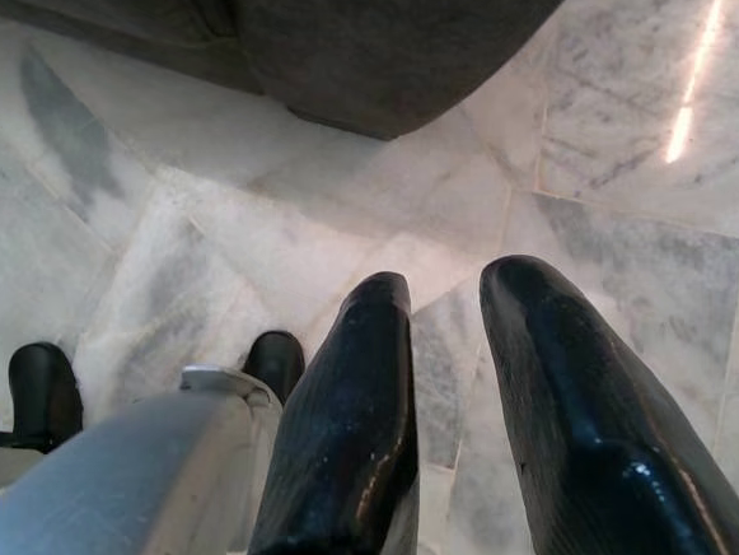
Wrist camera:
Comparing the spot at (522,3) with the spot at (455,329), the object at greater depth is the spot at (455,329).
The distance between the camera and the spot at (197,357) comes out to 638 mm.
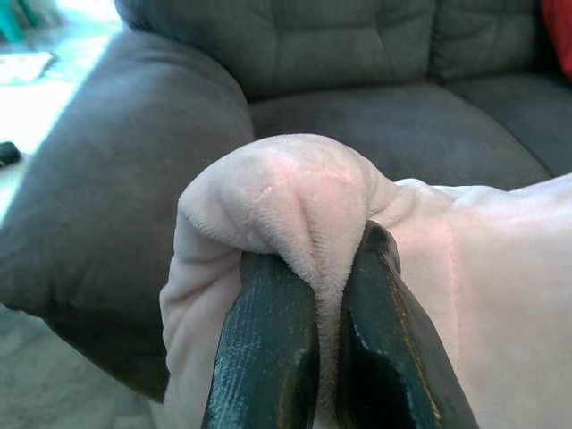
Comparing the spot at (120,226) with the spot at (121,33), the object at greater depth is the spot at (121,33).
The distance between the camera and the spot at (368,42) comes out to 788 mm.
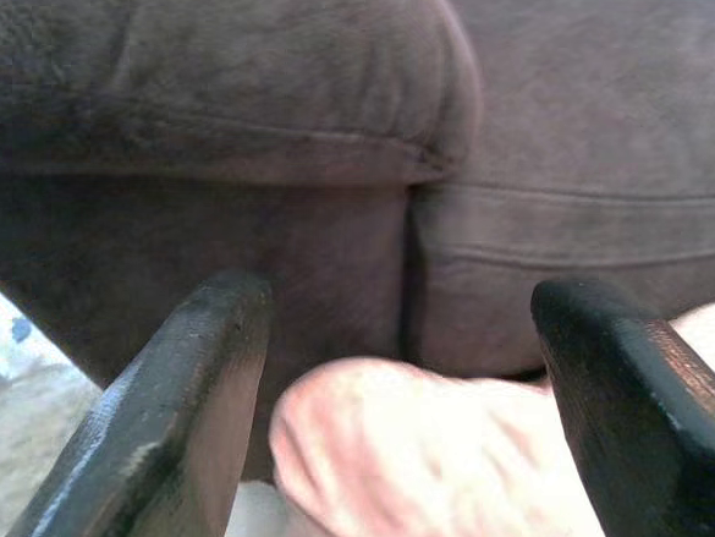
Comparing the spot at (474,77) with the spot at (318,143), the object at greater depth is the spot at (474,77).
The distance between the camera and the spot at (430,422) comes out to 292 mm.
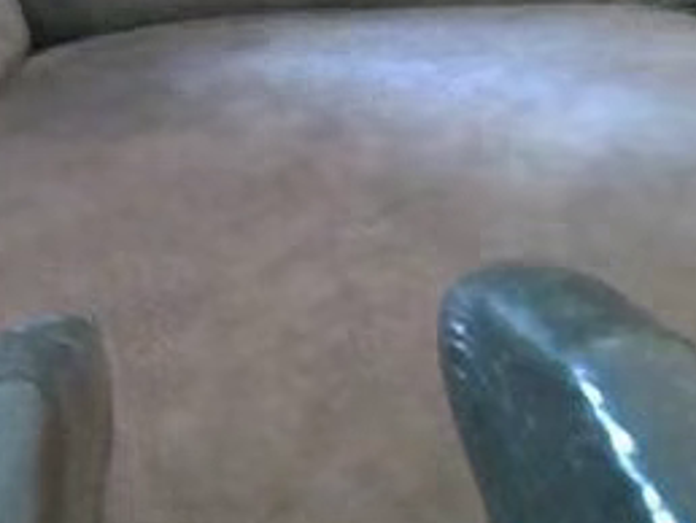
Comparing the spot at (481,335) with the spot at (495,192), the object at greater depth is the spot at (495,192).
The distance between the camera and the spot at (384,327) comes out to 398 mm.
